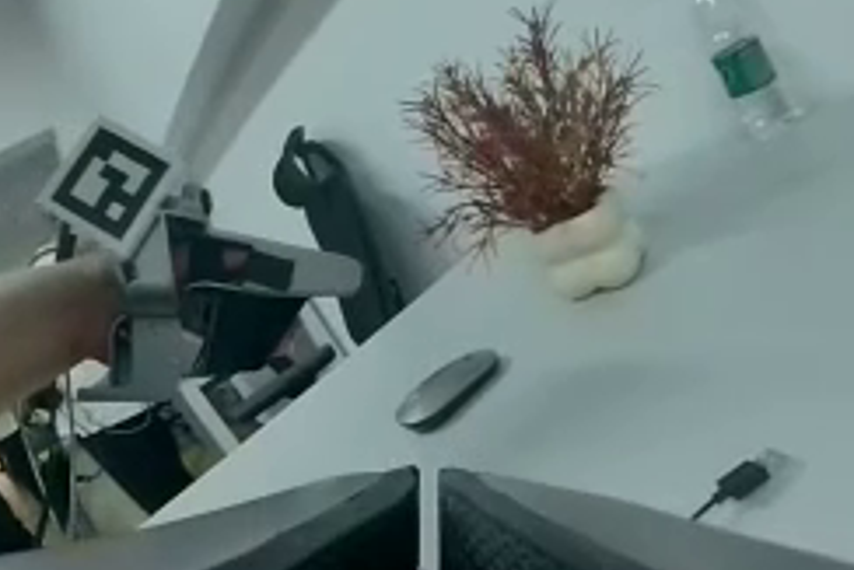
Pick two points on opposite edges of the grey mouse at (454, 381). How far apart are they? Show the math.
Real size ≈ 10.4 cm
Edges: (403, 428), (489, 350)
Size in the image = √((489 − 403)² + (428 − 350)²) = 116 px
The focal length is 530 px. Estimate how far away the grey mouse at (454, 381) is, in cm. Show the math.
Distance = focal length × real size ÷ size in the image = 530 × 10.4 ÷ 116 = 47.5 cm
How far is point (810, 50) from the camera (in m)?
0.551
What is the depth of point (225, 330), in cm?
31.4
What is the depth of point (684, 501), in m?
0.220
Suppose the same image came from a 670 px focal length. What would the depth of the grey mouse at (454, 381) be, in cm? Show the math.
Distance = focal length × real size ÷ size in the image = 670 × 10.4 ÷ 116 = 60.1 cm
